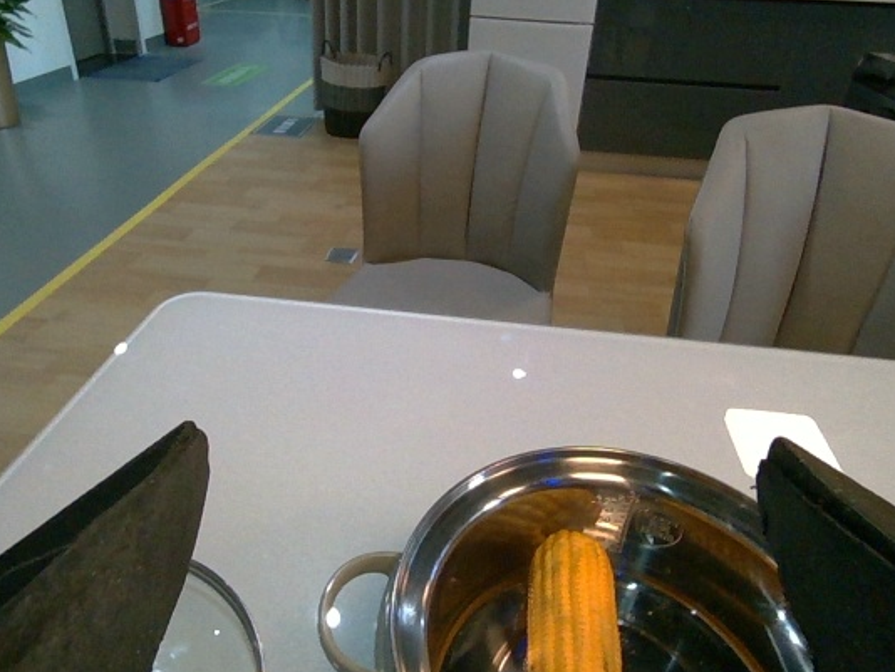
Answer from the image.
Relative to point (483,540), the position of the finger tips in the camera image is higher.
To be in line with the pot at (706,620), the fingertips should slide 159 millimeters right.
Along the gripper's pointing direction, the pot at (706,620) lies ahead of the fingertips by 168 millimeters.
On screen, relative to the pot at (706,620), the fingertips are higher.
